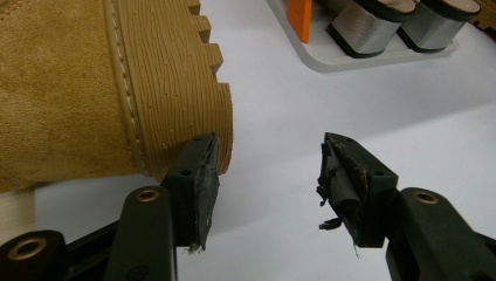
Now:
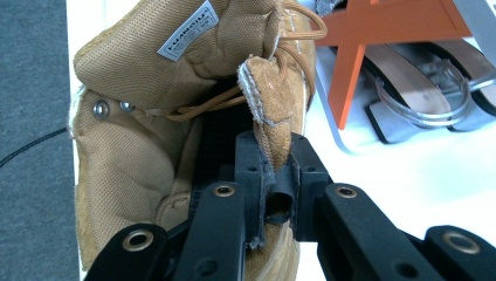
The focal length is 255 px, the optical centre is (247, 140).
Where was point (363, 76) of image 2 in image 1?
[320, 6]
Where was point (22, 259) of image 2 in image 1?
out of view
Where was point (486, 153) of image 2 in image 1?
[454, 78]
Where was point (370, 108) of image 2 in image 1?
[332, 25]
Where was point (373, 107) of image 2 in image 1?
[336, 21]
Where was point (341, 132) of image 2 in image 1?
[305, 46]
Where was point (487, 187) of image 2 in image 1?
[464, 106]
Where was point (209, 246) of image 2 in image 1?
on the gripper
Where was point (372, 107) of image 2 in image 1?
[335, 22]
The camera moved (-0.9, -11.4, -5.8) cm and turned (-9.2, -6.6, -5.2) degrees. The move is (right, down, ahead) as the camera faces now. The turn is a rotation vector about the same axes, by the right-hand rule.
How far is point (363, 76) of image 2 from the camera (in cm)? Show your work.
Same point in image 1: (320, 6)
Lens distortion: small
Corrected for the turn = (320, 6) rotated by (9.2, 6.6, 5.2) degrees = (379, -50)
Shift in y = -50 - 76 = -126 px
Pixels from centre = -50 - 140 = -190 px
Depth = (focal length × move down - pixels from centre × move ahead) / shift = (255 × (-11.4) - (-190) × (-5.8)) / (-126) = (-2907 - 1102) / (-126) = -4009 / (-126) = 31.8 cm
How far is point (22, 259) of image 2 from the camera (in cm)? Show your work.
Same point in image 1: out of view, so can't triangulate
Estimated depth ≈ 71.3 cm
